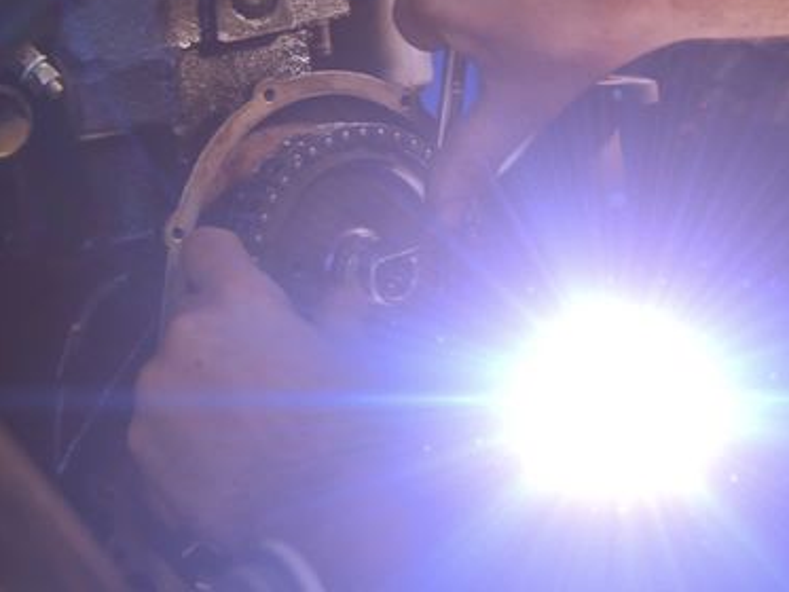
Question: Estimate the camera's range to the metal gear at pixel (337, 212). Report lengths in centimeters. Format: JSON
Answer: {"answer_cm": 104}

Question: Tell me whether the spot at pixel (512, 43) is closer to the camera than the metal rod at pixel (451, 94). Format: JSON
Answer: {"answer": true}

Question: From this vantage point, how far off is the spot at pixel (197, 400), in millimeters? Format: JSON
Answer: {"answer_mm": 940}

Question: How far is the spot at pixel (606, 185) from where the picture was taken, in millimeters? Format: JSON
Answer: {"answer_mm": 1212}

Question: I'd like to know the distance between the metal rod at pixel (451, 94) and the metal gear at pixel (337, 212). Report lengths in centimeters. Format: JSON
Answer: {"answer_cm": 13}

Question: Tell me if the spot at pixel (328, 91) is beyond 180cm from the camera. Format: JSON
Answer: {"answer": false}

